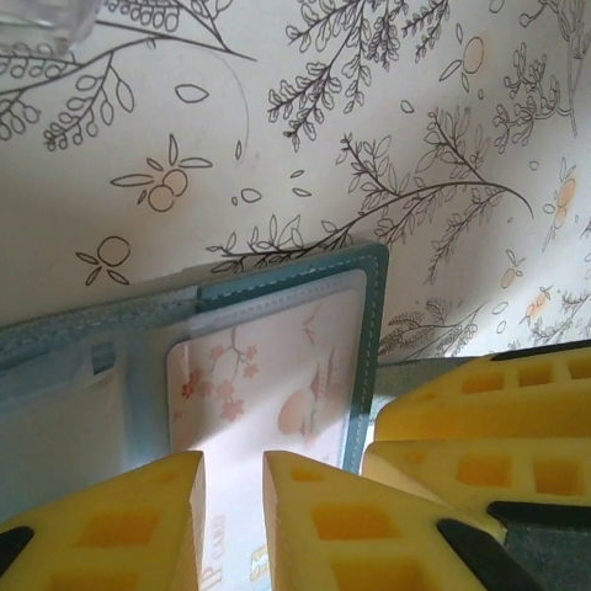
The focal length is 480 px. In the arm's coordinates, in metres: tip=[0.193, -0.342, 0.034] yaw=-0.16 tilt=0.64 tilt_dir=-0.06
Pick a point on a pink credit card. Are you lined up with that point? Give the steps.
Pink credit card: at (259, 382)
Going straight down, the gripper lands at: (200, 439)
Offset right in the image ≈ 0.016 m
Offset up in the image ≈ 0.008 m
Image right, in the arm's axes = (cos(yaw), sin(yaw)) = (cos(-0.16), sin(-0.16)) = (0.987, -0.159)
Image up, in the arm's axes = (-sin(yaw), cos(yaw)) = (0.159, 0.987)
Move = offset right * image right + offset up * image up = 0.016 * (0.987, -0.159) + 0.008 * (0.159, 0.987) = (0.017, 0.005) m
New position = tip + move = (0.193, -0.342) + (0.017, 0.005) = (0.210, -0.337) m
Length of the move = sqrt(0.017^2 + 0.005^2) = 0.018 m
Lined up (within 0.02 m)? 0.018 < 0.02, so yes
